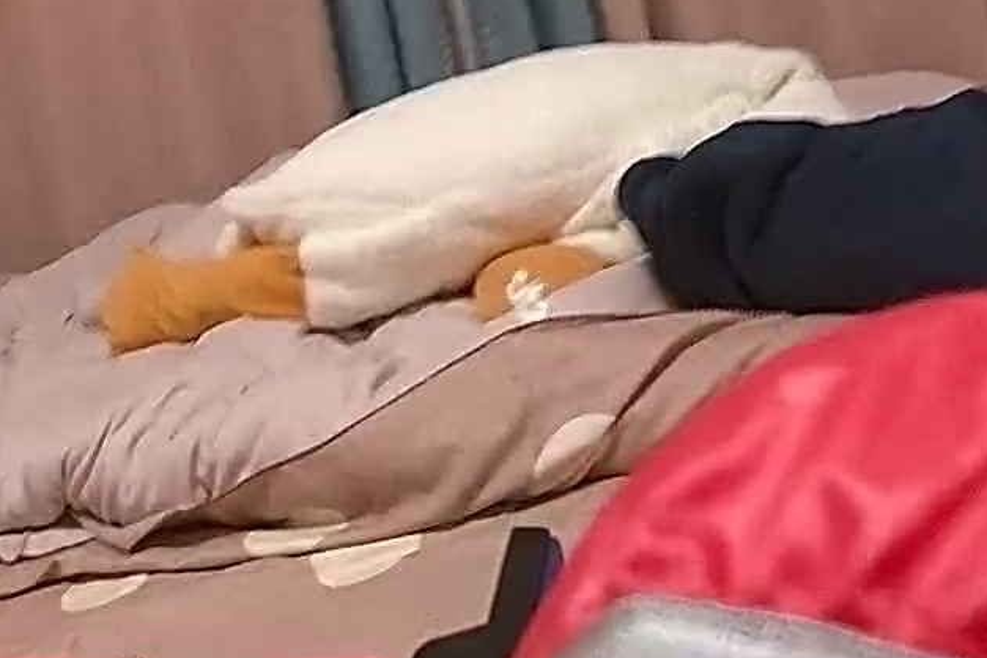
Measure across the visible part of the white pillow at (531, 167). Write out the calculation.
Actual size ≈ 54.3 cm
Opposite edges: (247, 238), (833, 93)
Apparent size = √((833 − 247)² + (238 − 93)²) = 604 px
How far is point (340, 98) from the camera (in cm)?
131.0
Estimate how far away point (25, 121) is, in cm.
128.6
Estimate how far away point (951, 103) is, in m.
0.655
